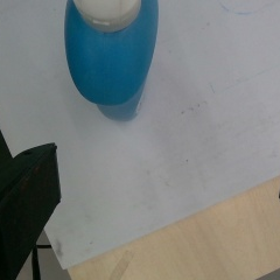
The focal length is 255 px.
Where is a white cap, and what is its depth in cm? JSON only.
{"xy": [108, 12], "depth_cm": 11.7}
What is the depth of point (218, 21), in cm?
30.7
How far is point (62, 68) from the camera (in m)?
0.302
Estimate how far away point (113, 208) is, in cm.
30.3
